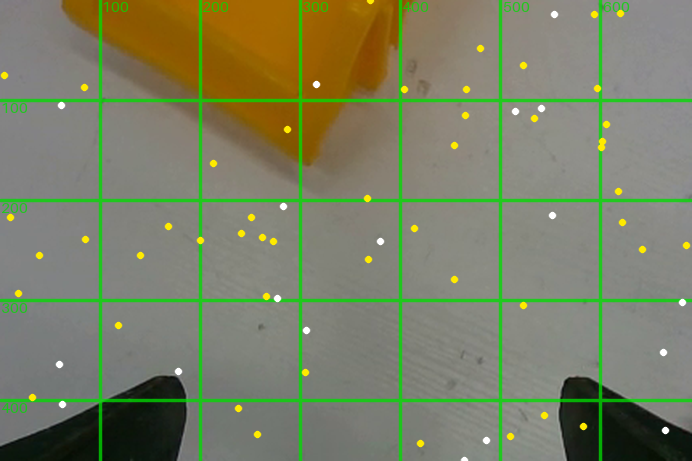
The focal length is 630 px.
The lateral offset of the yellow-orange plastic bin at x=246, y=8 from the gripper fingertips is 6 centimeters to the left.
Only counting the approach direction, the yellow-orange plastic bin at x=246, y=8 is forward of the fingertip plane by 22 centimeters.
